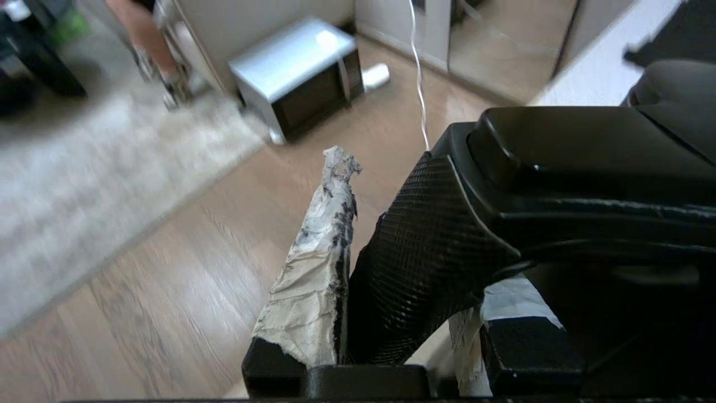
From the lens, the point at 52,153 is about 2.0 meters away.
In camera coordinates, the point at 194,108 has a depth of 2.0 meters.
The range from the camera to the point at 461,109 is 1.7 meters.
The camera depth at the point at 135,261 is 1.5 meters.
The distance between the camera and the point at 384,44 comes out to 2.0 meters.
The point at 429,55 lies at roughly 1.8 meters from the camera.
The point at 244,89 lies at roughly 1.7 meters from the camera.
Straight-line distance, the point at 461,109 to the point at 194,108: 1.5 meters.
